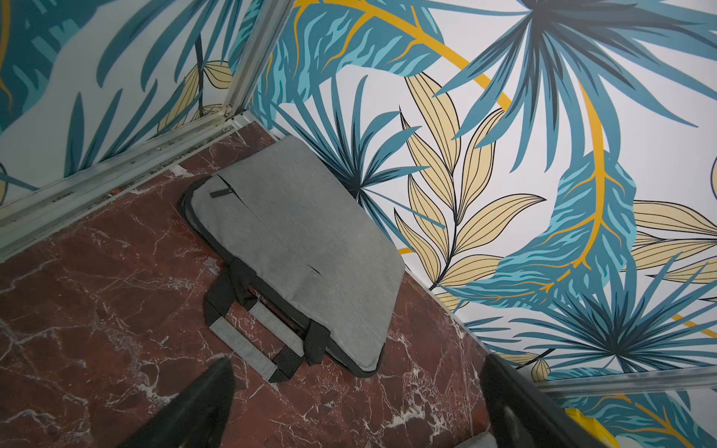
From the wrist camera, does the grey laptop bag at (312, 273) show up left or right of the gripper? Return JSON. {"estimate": "left"}
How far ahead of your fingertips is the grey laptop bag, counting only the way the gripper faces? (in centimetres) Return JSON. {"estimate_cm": 28.1}
